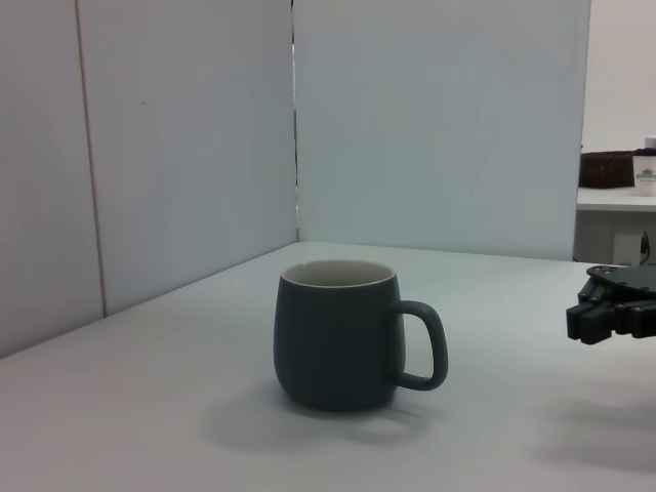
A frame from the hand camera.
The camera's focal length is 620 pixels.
Q: Confirm or deny: the grey cup is wider than 9 cm. Yes or no?
A: Yes.
Q: camera to the grey cup distance pls
A: Approximately 38.2 cm.
